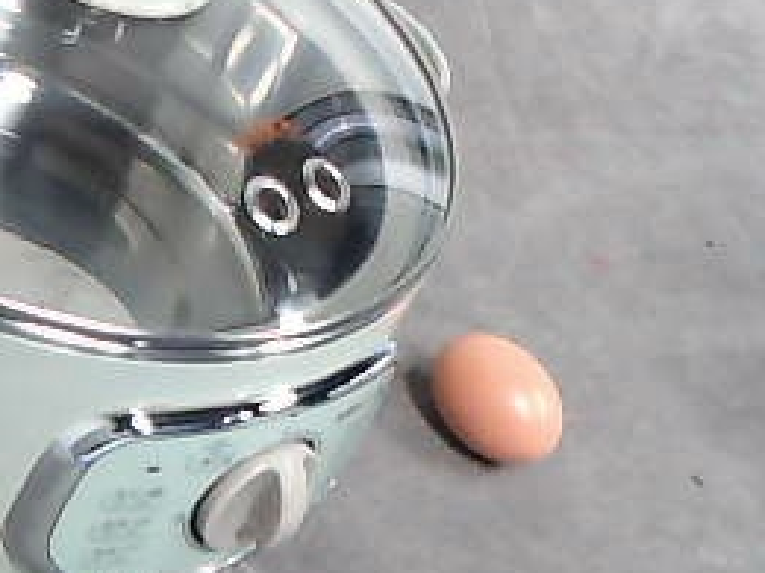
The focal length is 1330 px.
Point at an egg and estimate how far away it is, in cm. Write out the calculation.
Pixel: (498, 395)
Edge pixels: (446, 347), (550, 451)
Size in the image = sqrt((550 - 446)^2 + (451 - 347)^2) = 147 px
True size ≈ 5.8 cm
Depth = focal length * true size / size in the image = 1330 * 5.8 / 147 = 52.5 cm
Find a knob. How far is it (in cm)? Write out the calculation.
Pixel: (254, 506)
Edge pixels: (195, 533), (314, 474)
Size in the image = sqrt((314 - 195)^2 + (533 - 474)^2) = 133 px
True size ≈ 3.6 cm
Depth = focal length * true size / size in the image = 1330 * 3.6 / 133 = 36.0 cm
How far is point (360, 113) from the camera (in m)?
0.430
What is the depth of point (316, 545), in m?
0.475
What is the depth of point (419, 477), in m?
0.518
